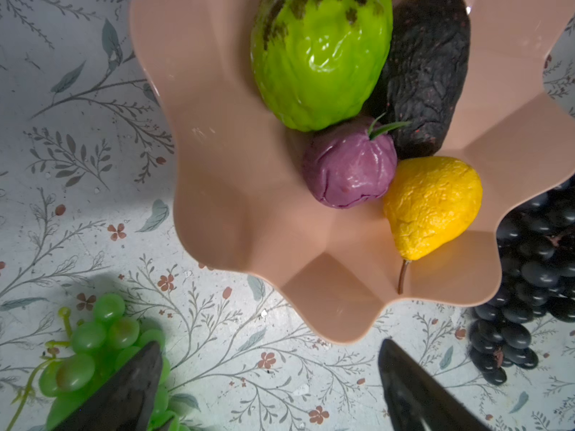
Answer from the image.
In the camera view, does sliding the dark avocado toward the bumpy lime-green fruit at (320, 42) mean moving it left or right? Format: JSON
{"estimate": "left"}

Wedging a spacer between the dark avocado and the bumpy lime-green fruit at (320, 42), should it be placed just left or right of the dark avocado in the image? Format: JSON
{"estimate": "left"}

